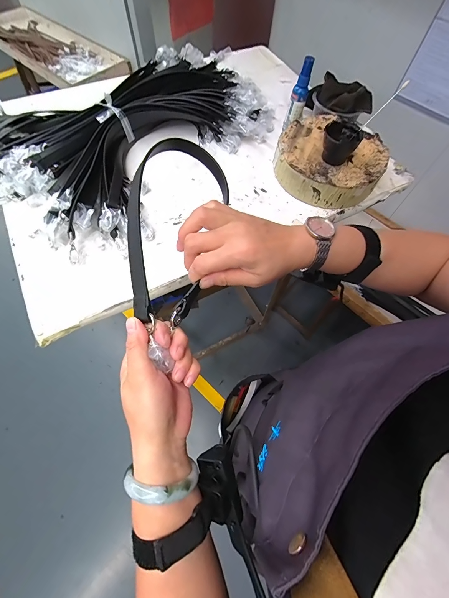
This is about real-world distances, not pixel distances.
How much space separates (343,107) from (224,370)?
1073 millimetres

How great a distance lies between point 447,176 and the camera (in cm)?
78.7

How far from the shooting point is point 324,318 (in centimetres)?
124.0

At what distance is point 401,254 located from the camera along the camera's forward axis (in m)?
0.305

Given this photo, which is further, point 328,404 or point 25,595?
point 25,595

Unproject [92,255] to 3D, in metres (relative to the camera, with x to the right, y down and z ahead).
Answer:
(-0.216, -0.071, 0.436)

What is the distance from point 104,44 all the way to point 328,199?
1.883 metres

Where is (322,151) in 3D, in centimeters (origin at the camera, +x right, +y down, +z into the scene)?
(17.5, -26.3, 47.6)

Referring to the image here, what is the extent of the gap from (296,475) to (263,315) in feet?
3.798

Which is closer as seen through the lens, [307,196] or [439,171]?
[307,196]

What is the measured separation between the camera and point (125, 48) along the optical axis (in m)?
1.437

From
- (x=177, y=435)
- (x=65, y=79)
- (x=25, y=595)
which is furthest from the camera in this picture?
(x=65, y=79)

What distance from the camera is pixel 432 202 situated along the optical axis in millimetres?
853

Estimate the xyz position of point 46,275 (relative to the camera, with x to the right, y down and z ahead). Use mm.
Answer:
(-279, -38, 418)

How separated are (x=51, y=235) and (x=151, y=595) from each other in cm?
45.4

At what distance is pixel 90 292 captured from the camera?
413 mm

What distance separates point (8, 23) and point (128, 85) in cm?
207.1

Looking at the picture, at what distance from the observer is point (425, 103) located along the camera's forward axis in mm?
728

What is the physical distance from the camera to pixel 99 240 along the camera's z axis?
0.440 meters

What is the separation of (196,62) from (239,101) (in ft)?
0.605

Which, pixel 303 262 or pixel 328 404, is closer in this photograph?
pixel 328 404

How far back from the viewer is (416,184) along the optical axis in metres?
0.859

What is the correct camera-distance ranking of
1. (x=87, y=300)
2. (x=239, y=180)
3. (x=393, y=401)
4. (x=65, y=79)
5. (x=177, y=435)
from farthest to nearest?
(x=65, y=79) → (x=239, y=180) → (x=87, y=300) → (x=177, y=435) → (x=393, y=401)
